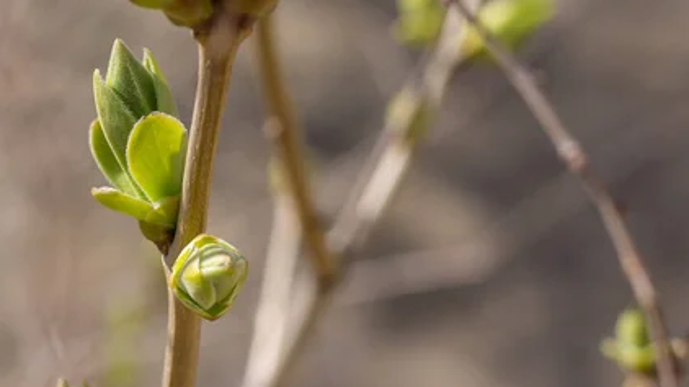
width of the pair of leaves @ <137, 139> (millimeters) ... 10
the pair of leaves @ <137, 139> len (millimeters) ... 20
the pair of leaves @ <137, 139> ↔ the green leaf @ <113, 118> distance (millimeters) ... 5
